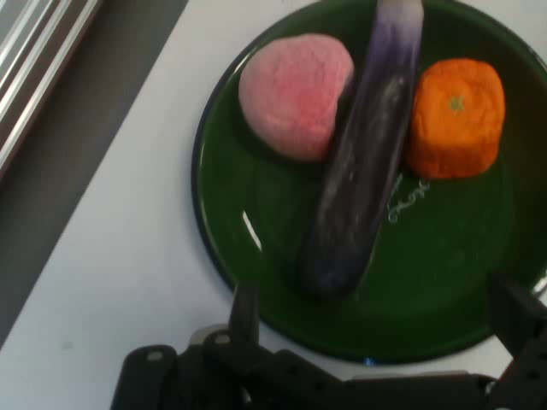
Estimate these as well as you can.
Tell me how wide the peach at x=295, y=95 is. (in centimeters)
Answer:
6.2 centimeters
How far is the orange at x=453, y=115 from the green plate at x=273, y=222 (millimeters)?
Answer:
124 millimeters
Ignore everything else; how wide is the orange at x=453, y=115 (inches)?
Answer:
1.8 inches
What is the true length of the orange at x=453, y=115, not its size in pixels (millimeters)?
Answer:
68 millimeters
